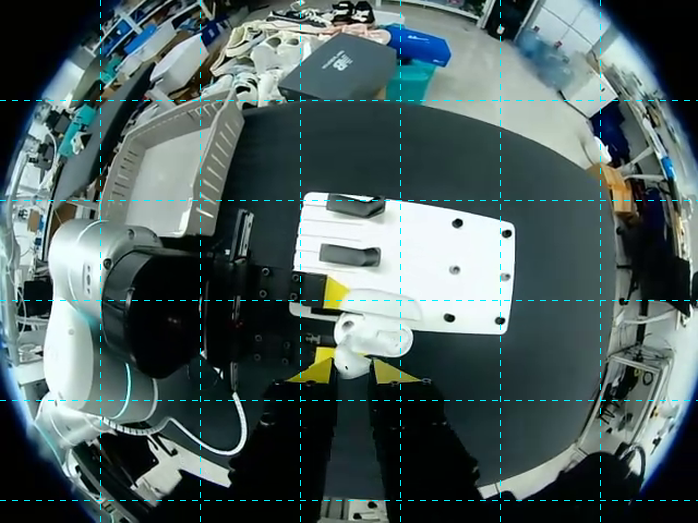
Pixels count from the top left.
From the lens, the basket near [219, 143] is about 25.5 cm away.
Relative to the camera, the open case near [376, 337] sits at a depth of 13.4 cm.
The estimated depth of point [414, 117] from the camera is 29.1 cm.
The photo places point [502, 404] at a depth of 27.0 cm.
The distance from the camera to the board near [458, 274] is 27.2 cm.
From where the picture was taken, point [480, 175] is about 28.2 cm away.
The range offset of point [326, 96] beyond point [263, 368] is 14.6 cm.
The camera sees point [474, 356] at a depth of 27.5 cm.
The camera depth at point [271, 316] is 28.8 cm.
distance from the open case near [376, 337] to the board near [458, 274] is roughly 18.6 cm
